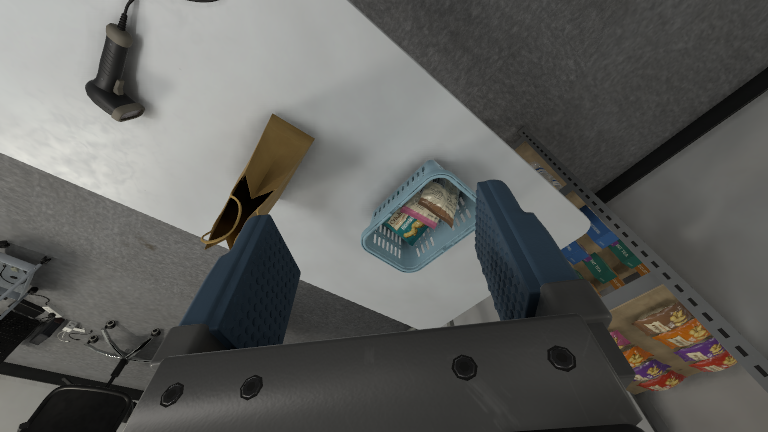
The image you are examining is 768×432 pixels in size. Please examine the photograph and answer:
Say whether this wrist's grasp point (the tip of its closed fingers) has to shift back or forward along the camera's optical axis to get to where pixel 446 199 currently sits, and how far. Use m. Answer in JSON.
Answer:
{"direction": "forward", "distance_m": 0.543}

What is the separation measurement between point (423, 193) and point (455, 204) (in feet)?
0.283

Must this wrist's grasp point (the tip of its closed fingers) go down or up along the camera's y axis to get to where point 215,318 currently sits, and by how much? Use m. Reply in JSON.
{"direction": "down", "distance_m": 0.022}

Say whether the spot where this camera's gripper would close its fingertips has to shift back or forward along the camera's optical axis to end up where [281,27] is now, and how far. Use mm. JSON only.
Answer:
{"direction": "forward", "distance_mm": 404}

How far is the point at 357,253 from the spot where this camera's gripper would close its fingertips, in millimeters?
775

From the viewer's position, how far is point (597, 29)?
1210 mm

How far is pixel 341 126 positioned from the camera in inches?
25.66

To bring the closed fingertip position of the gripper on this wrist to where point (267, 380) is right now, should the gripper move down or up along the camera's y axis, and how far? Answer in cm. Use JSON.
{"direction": "down", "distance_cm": 2.7}

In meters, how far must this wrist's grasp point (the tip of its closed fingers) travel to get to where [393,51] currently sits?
0.538

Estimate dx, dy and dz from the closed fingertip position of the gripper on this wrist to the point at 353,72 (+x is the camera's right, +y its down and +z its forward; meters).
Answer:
(-0.057, -0.288, 0.454)

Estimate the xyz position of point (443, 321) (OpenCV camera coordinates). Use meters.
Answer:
(0.226, 0.401, 1.138)

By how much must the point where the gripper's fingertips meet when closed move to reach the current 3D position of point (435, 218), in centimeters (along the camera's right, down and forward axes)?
(13.2, -0.1, 61.9)

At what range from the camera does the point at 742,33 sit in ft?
4.060

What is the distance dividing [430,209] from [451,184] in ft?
0.305

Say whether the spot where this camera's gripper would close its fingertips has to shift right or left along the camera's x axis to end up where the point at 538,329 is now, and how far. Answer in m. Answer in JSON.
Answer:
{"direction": "right", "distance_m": 0.034}

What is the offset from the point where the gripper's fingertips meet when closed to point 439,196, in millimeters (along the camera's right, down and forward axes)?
(125, -50, 531)

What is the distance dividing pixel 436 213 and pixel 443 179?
0.082 metres

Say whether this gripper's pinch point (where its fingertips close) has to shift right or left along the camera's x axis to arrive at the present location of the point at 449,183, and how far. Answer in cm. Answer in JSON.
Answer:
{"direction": "right", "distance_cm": 15.5}

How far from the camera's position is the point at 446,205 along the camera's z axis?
2.204 feet

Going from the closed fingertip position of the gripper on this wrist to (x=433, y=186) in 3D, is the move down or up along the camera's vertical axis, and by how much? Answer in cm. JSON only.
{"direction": "up", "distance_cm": 7.3}
